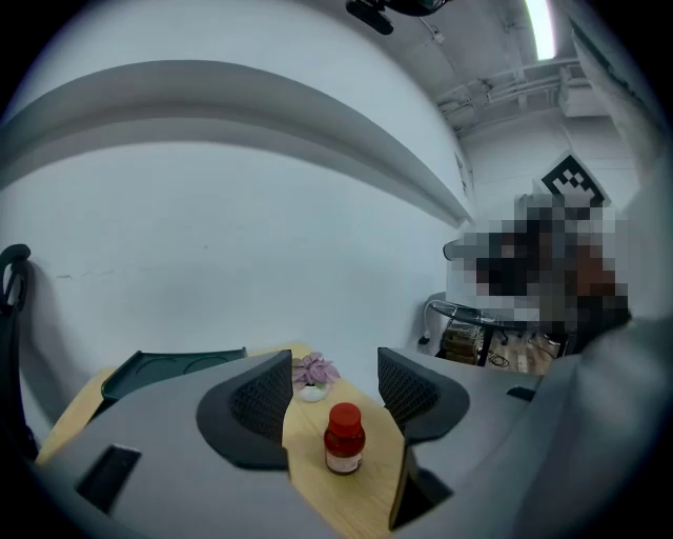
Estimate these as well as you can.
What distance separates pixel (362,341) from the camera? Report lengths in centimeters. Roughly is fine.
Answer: 65 centimeters
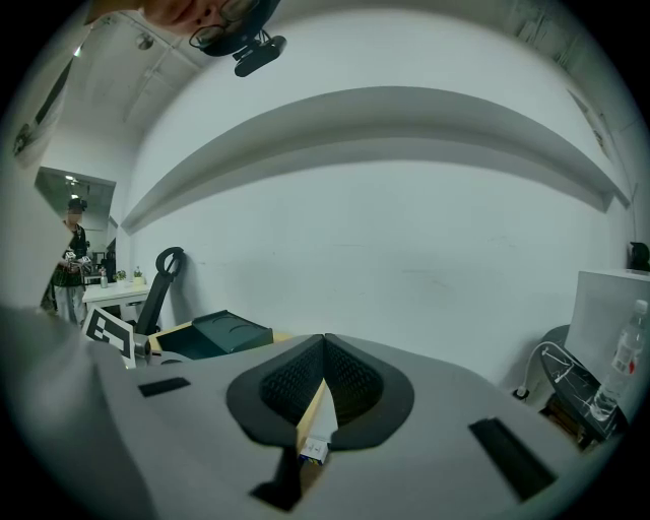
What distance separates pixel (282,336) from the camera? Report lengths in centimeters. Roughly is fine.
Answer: 51 centimeters
